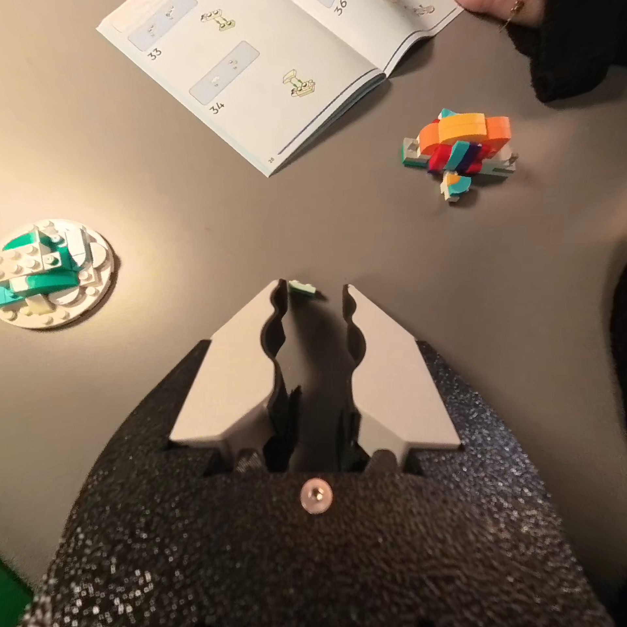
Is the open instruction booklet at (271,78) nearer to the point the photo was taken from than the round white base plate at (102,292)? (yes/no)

No.

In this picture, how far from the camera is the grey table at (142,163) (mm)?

169 mm.

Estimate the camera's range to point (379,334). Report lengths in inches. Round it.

4 in.

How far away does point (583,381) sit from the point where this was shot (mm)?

160 mm.

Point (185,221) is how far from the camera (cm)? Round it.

16 cm.

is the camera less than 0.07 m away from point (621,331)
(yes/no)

No.

